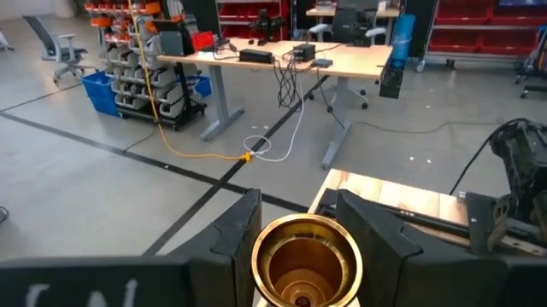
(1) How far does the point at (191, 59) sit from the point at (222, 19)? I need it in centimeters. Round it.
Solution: roughly 348 centimeters
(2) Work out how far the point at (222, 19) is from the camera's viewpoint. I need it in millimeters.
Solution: roughly 5146 millimeters
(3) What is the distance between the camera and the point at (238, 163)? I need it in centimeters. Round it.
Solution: roughly 233 centimeters
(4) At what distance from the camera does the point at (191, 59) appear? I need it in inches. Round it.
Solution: roughly 86 inches
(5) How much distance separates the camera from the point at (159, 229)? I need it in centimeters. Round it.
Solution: roughly 176 centimeters
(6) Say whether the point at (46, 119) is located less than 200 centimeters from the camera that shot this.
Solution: no
